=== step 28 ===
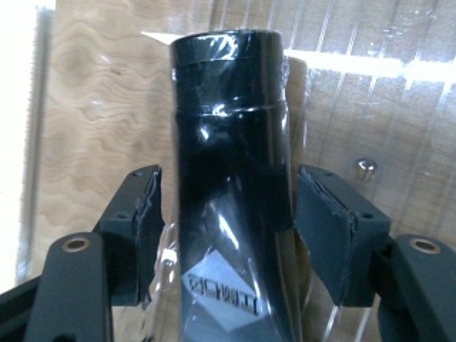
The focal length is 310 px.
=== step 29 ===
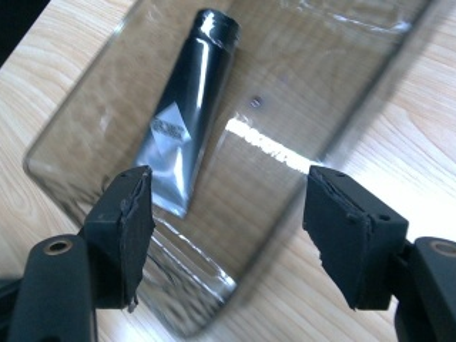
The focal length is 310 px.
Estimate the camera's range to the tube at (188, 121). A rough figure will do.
Roughly 22 cm.

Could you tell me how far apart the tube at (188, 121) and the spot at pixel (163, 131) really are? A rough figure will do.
That's roughly 2 cm.

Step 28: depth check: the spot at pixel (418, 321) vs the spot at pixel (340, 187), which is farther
The spot at pixel (340, 187) is further away.

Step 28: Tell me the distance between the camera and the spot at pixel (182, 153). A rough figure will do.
It's roughly 8 cm from the lens.

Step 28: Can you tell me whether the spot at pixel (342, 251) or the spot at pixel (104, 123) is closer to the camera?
The closer one is the spot at pixel (342, 251).

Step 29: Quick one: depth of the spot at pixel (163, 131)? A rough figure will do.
Roughly 22 cm from the viewpoint.

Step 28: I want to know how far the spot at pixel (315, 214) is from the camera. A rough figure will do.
Estimated at 9 cm.

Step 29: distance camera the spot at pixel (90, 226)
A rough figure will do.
Looks like 7 cm.

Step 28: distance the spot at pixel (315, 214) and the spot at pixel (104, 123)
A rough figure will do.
Close to 12 cm.

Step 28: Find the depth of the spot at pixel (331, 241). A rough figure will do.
It's roughly 8 cm from the lens.

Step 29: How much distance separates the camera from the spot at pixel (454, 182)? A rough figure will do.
Somewhere near 19 cm.

